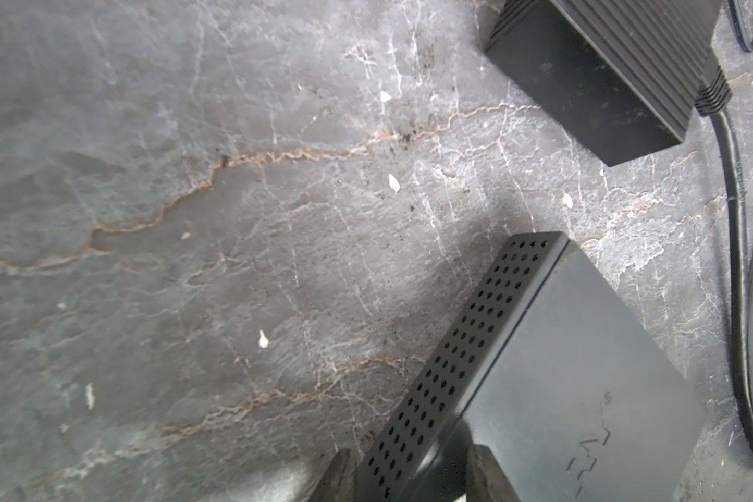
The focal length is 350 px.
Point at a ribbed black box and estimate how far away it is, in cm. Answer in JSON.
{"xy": [599, 45], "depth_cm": 9.8}
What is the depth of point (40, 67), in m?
0.08
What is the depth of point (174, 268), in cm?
8.9
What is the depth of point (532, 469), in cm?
10.4
